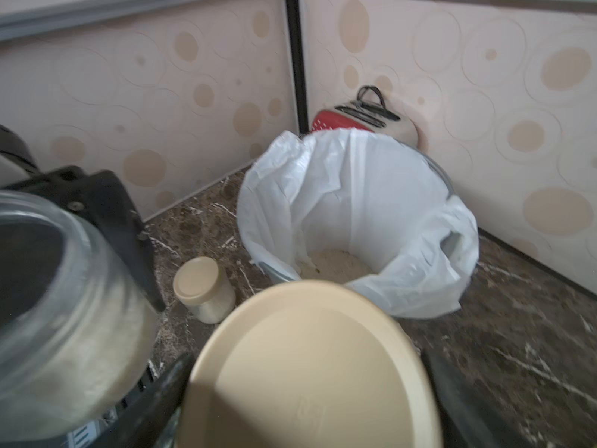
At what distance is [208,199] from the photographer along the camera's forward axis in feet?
2.480

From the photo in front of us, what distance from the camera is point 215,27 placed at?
65.1 cm

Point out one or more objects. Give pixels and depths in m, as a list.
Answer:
- lid (309, 369): 0.079 m
- liner (359, 194): 0.435 m

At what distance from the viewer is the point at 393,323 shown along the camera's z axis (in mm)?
81

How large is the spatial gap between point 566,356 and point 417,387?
56.2 centimetres

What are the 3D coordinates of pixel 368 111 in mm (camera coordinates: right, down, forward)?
(178, -265, 626)

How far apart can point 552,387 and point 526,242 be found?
0.288 meters

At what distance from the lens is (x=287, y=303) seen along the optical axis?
0.288 feet

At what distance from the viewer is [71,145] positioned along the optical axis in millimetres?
593

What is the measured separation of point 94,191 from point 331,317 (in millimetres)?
159

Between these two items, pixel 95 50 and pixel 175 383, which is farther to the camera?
pixel 95 50

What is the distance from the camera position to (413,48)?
54.3 cm

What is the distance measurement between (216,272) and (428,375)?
41.4 cm

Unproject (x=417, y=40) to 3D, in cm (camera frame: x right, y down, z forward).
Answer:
(25.9, -37.1, 53.0)

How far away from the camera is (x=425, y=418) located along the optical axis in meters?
0.070

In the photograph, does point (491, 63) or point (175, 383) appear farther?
point (491, 63)

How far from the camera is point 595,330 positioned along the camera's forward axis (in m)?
0.425

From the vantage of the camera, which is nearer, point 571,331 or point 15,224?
point 15,224
